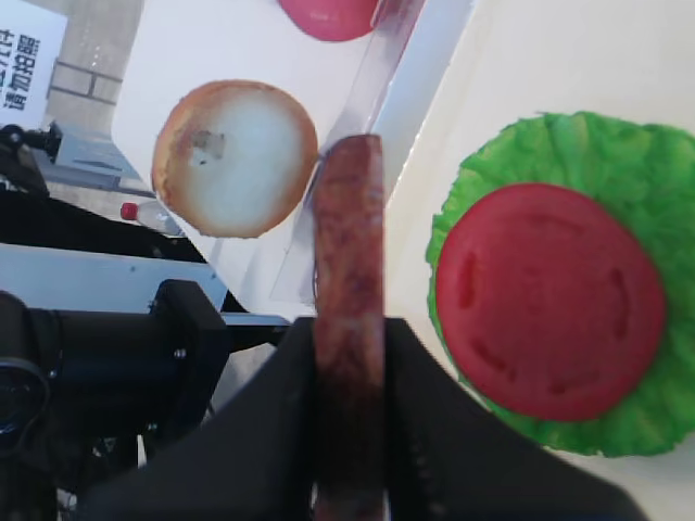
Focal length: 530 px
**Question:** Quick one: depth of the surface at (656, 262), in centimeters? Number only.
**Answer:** 16.7

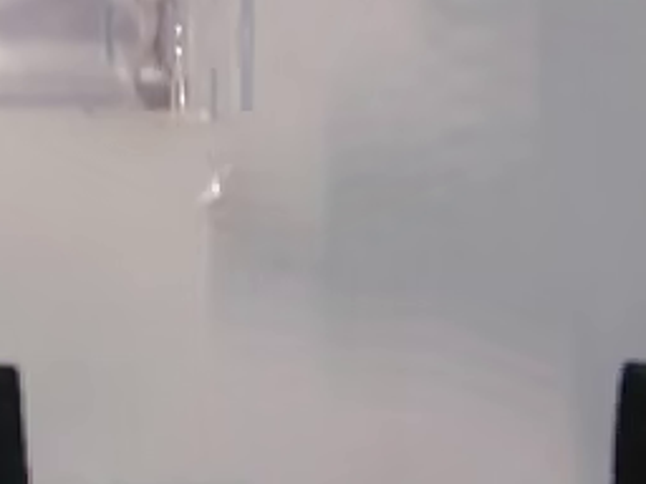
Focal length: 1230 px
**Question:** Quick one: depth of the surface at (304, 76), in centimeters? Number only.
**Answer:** 28.4

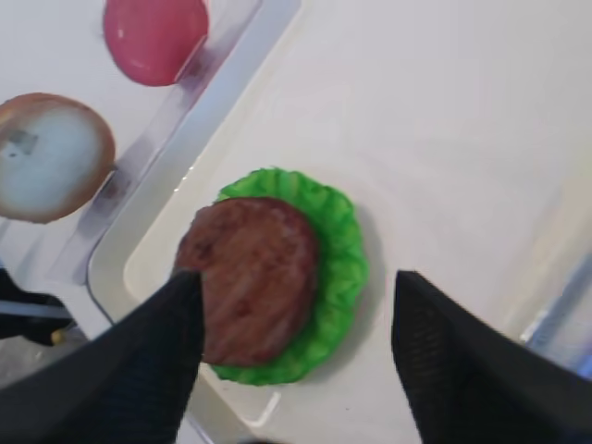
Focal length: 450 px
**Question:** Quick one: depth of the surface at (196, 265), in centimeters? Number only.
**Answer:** 23.7

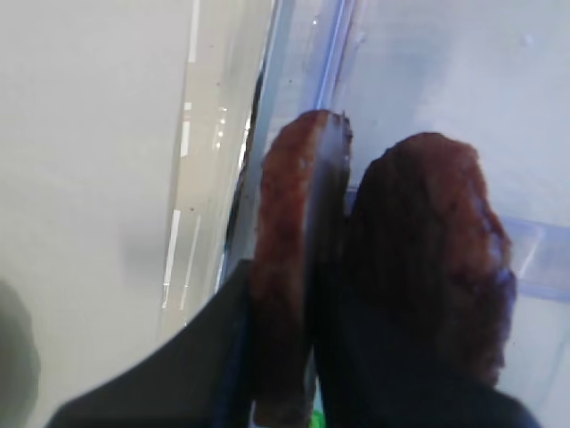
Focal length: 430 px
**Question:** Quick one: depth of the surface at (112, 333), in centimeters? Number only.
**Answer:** 18.1

